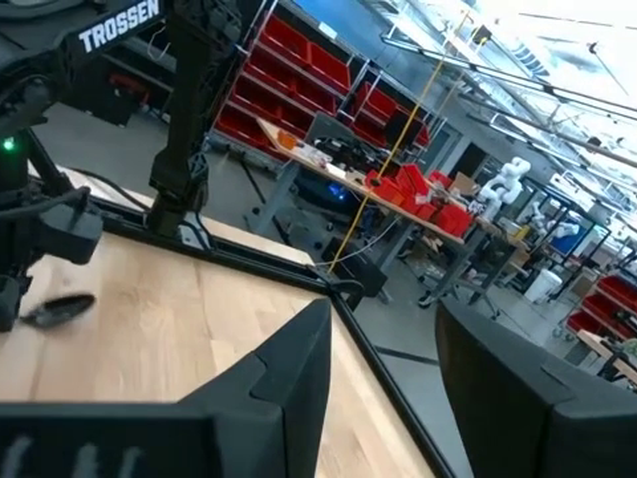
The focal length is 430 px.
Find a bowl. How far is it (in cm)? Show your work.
Location: (60, 308)
Endpoints: (29, 323), (94, 295)
Span in pixels = √((94 - 29)² + (323 - 295)²) = 71 px
True span ≈ 7.9 cm
Distance from the camera = focal length × true span / span in pixels = 430 × 7.9 / 71 = 47.8 cm
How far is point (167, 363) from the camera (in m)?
0.501
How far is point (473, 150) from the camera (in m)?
5.520
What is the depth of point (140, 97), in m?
3.753
